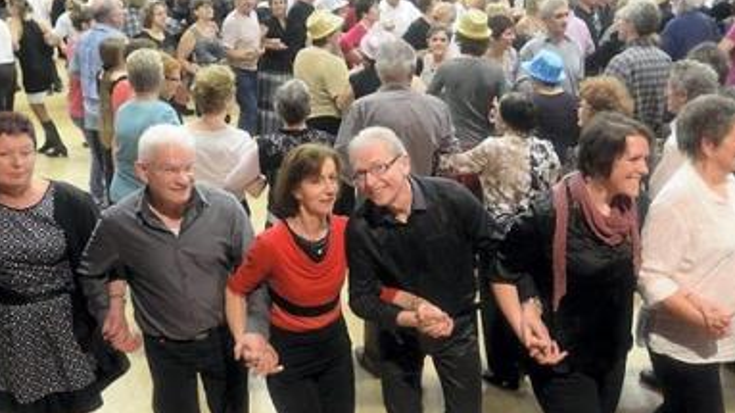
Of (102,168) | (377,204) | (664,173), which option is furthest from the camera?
(102,168)

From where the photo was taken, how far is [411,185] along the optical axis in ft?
7.52

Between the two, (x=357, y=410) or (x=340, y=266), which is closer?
(x=340, y=266)

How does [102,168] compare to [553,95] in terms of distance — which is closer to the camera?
[553,95]

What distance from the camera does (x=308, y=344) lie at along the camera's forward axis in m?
2.38

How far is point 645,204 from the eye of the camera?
3634 mm

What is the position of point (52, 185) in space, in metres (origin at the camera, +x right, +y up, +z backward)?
(-0.99, 0.07, -2.48)

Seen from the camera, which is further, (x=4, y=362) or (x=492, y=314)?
(x=492, y=314)

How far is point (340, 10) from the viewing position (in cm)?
681

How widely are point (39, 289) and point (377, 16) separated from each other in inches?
165

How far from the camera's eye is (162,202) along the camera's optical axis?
7.76 feet

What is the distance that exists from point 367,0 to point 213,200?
385 centimetres

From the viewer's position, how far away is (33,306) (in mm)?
2459

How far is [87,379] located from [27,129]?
0.84 m

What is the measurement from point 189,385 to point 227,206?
598mm

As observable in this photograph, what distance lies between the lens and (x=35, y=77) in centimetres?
680

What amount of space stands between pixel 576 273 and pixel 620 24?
2.73m

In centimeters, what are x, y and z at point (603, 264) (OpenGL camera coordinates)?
(69, -17, -222)

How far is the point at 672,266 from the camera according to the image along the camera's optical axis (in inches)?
87.9

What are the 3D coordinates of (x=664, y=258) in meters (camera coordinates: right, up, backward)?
(0.88, -0.15, -2.24)

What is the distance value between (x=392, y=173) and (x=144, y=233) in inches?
30.8

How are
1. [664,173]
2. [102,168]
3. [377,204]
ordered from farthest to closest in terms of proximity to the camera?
[102,168]
[664,173]
[377,204]

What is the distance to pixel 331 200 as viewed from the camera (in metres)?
2.26
